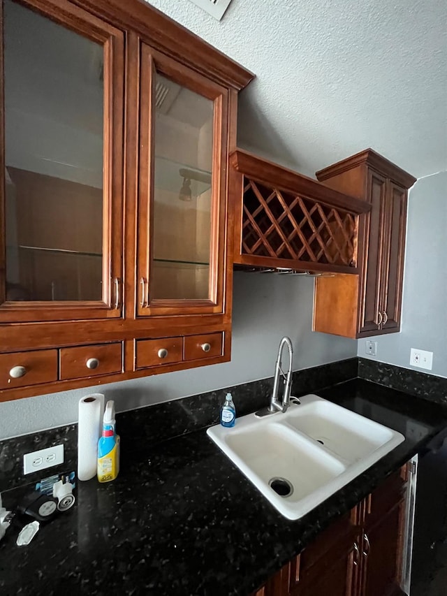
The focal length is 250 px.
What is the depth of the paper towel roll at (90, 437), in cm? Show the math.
Endpoints: (91, 394), (89, 480)
Physical size ≈ 30.7 cm
Size in pixels = √((91 - 89)² + (480 - 394)²) = 86 px
Distance from the camera = focal length · physical size / size in pixels = 250 · 30.7 / 86 = 89.2 cm
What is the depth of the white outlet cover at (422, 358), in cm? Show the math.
Endpoints: (409, 357), (432, 362)
Physical size ≈ 15.4 cm
Size in pixels = √((432 - 409)² + (362 - 357)²) = 24 px
Distance from the camera = focal length · physical size / size in pixels = 250 · 15.4 / 24 = 160.4 cm
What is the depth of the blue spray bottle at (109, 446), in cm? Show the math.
Endpoints: (110, 400), (107, 482)
Physical size ≈ 29.1 cm
Size in pixels = √((110 - 107)² + (482 - 400)²) = 82 px
Distance from the camera = focal length · physical size / size in pixels = 250 · 29.1 / 82 = 88.7 cm
